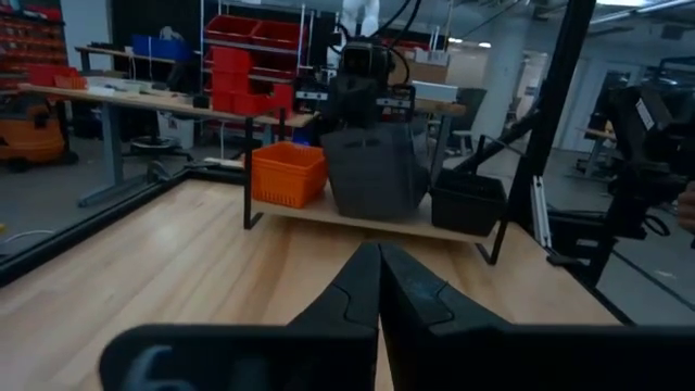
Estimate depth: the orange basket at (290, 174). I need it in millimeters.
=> 541 mm from the camera.
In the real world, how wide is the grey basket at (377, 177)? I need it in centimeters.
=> Probably around 13.1 cm.
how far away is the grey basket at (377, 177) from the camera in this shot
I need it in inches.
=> Looks like 20.4 in.
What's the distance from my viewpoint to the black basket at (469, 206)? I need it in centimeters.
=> Approximately 53.6 cm.
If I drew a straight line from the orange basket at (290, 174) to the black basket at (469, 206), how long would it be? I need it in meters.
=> I'd say 0.278 m.
